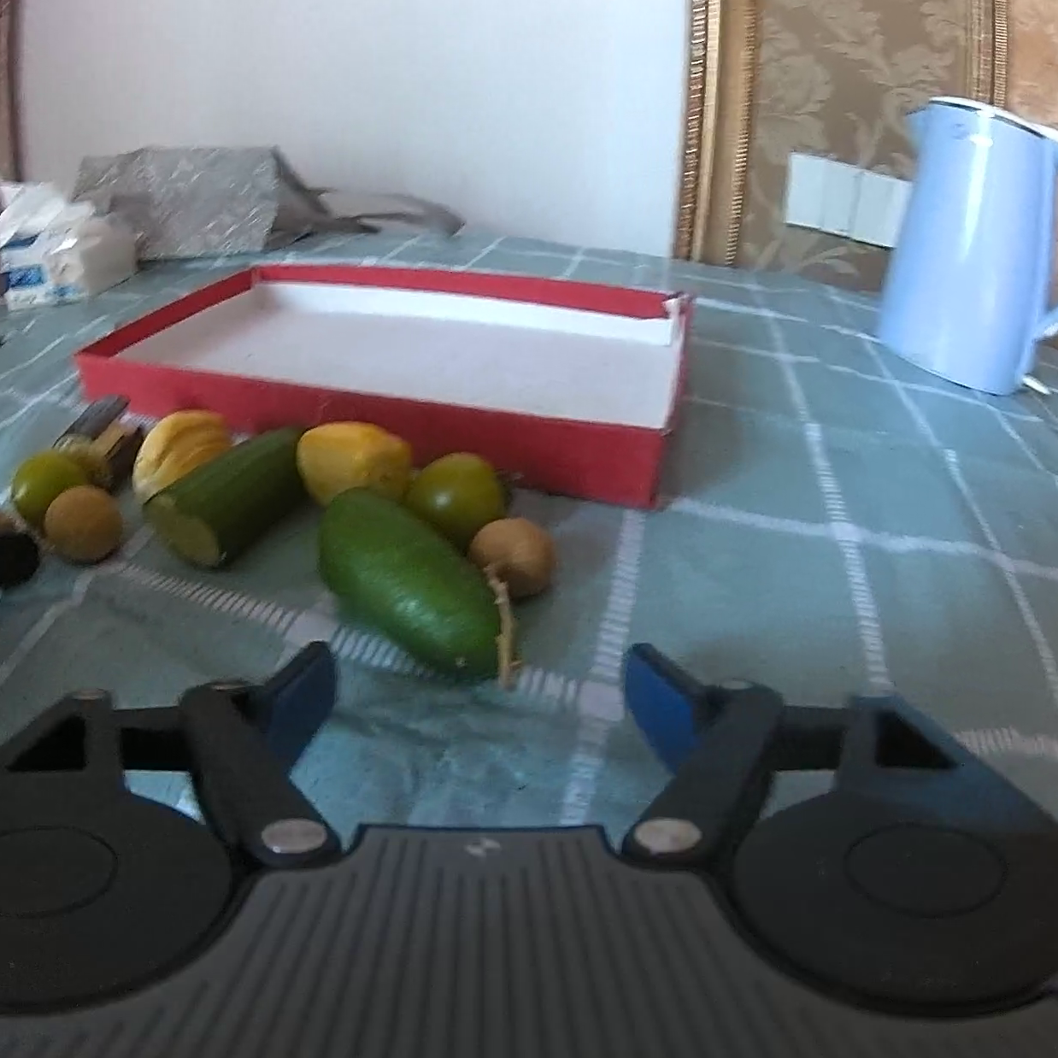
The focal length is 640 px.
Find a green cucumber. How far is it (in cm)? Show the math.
Position in the image: (383, 560)
Edges: (381, 632), (447, 541)
Size in pixels = √((447 − 381)² + (632 − 541)²) = 112 px
Physical size ≈ 3.1 cm
Distance from the camera = focal length × physical size / size in pixels = 640 × 3.1 / 112 = 17.7 cm
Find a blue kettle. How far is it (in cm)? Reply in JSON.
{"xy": [967, 282], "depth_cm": 36.9}
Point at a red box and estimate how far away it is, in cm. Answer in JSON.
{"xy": [559, 382], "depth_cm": 33.4}
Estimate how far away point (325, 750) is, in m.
0.151
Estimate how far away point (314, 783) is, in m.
0.144
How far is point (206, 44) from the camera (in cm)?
75.6
